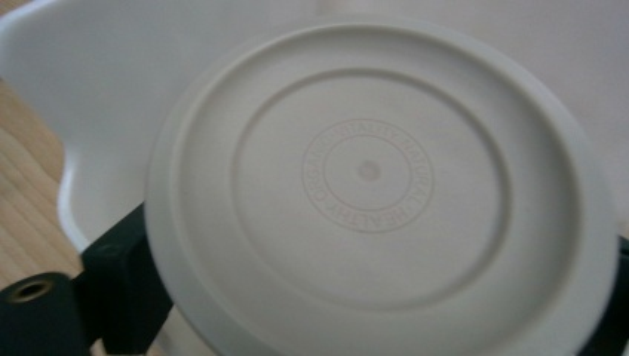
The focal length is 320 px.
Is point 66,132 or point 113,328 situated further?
point 66,132

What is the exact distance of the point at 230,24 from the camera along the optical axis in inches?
4.90

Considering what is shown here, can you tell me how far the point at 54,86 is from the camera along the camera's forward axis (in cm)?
8.8

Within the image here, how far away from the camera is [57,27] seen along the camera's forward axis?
3.27 inches

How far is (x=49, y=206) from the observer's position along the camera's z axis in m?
0.152

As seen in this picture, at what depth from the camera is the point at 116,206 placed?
0.117 metres

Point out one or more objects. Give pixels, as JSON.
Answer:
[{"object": "round beige lid", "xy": [371, 178]}]

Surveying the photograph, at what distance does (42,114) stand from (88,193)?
0.089 feet

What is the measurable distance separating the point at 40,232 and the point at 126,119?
0.272ft

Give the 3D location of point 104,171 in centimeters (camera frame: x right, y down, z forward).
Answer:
(-7.2, -0.2, 11.0)

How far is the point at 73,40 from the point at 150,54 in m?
0.023

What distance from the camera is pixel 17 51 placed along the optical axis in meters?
0.078

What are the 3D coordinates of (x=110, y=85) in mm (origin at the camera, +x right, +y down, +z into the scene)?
(-64, -29, 101)

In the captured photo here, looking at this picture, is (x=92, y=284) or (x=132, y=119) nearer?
(x=92, y=284)

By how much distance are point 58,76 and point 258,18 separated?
0.246ft

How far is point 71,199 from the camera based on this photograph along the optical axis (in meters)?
0.097

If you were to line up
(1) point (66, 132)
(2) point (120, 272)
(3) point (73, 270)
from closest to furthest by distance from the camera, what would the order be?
(2) point (120, 272), (1) point (66, 132), (3) point (73, 270)

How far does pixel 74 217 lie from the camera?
0.310ft
